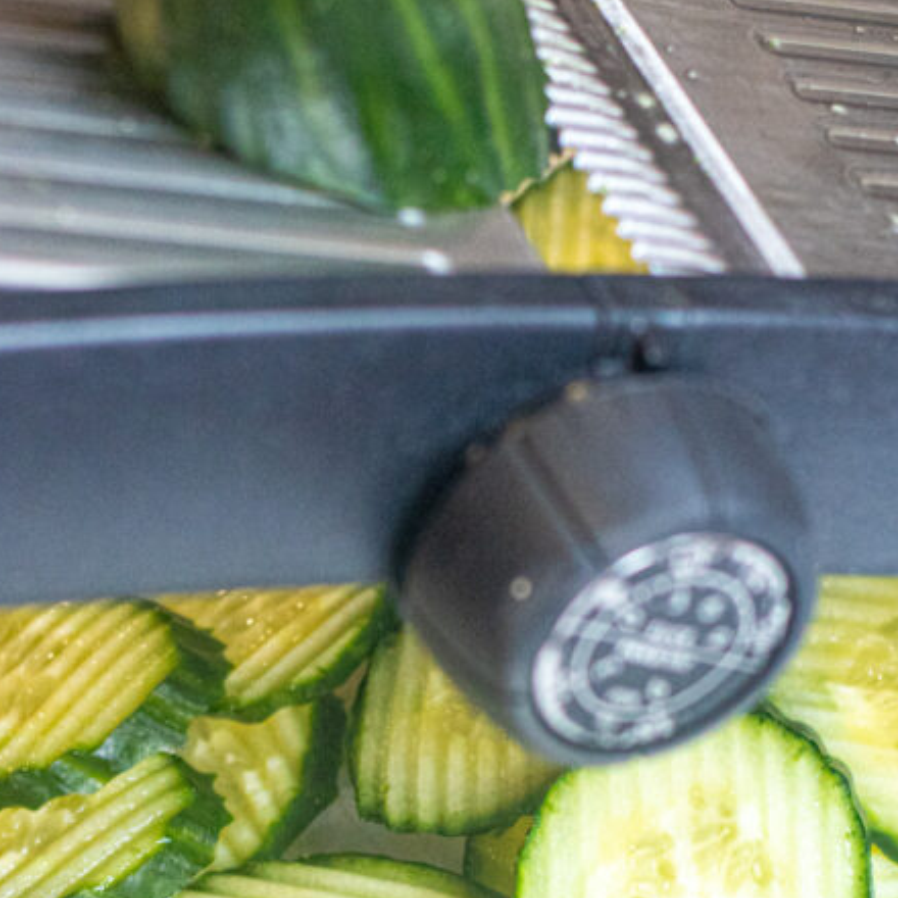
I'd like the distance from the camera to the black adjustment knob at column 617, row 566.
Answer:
24.0 cm
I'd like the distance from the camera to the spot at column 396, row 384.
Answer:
23.9 cm
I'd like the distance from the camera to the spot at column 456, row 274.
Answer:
23.9 cm
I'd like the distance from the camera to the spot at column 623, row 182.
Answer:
24.9 cm
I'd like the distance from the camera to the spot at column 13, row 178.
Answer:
23.4 cm
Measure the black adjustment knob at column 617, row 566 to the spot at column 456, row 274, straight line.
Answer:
2.8 cm
